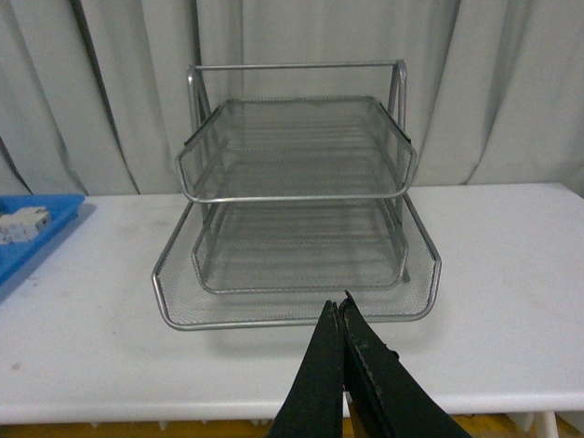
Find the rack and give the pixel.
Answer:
[298, 201]

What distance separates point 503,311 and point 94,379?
1.592 ft

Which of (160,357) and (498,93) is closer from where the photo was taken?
(160,357)

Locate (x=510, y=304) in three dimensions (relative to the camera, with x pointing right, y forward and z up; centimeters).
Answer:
(28.0, 47.0, -11.0)

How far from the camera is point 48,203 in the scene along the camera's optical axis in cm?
69.7

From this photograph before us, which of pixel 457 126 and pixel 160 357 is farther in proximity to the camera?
pixel 457 126

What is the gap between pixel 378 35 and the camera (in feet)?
1.966

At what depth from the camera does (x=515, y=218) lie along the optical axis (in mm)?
643

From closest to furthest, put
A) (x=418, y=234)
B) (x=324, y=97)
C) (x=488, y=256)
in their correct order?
(x=418, y=234)
(x=488, y=256)
(x=324, y=97)

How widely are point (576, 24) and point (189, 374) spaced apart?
2.465 feet

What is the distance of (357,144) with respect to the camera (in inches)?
27.15

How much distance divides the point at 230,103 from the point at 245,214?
196mm

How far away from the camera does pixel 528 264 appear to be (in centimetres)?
53.8

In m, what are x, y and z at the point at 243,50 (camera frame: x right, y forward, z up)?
(-0.081, 0.612, 0.278)

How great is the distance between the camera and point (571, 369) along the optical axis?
1.264 feet

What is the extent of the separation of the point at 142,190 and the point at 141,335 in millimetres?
387

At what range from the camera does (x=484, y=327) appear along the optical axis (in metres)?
0.437

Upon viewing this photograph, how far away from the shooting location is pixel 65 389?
1.255ft
